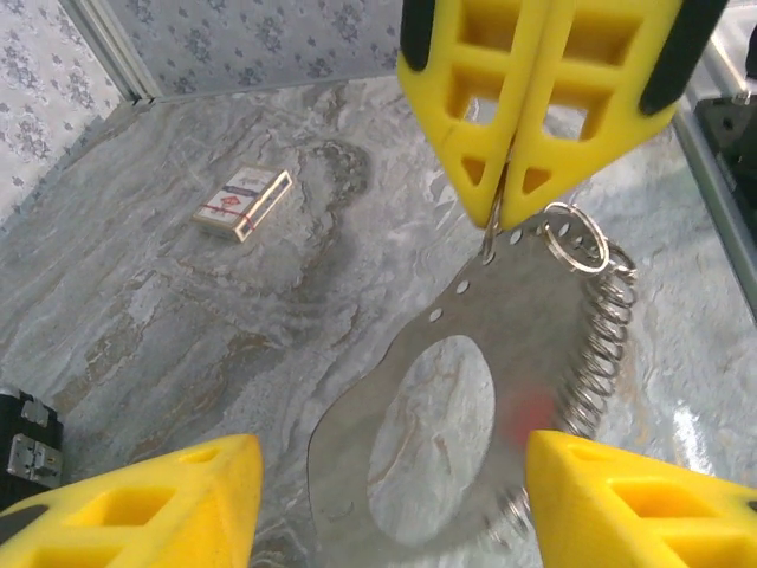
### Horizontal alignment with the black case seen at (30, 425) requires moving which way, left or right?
Left.

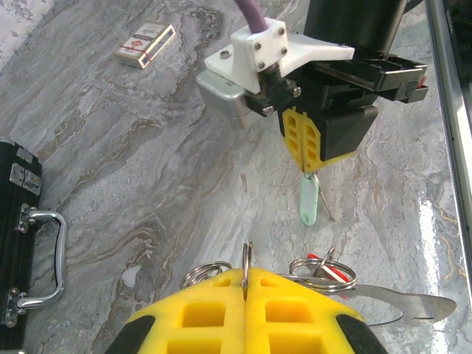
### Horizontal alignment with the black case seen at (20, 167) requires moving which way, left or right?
Left.

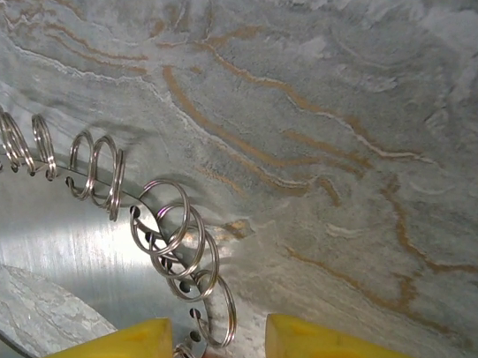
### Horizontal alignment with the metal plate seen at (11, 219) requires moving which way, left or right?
Left.

